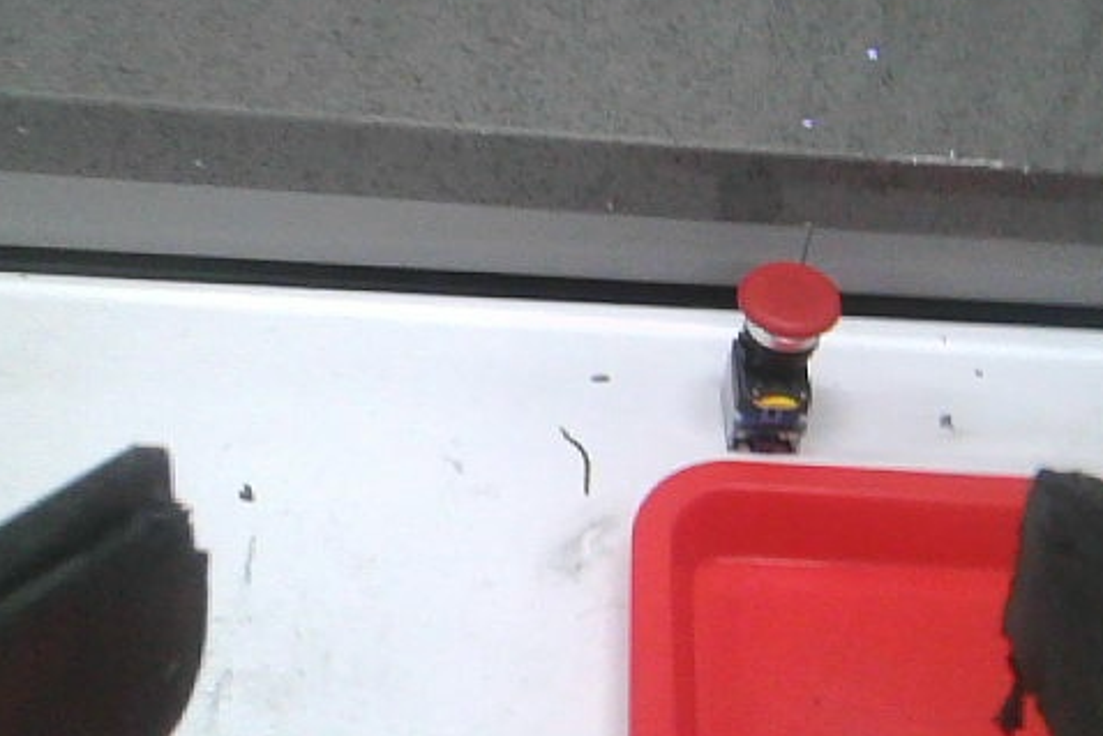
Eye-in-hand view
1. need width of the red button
1.5 in.
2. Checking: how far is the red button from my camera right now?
16.6 in.
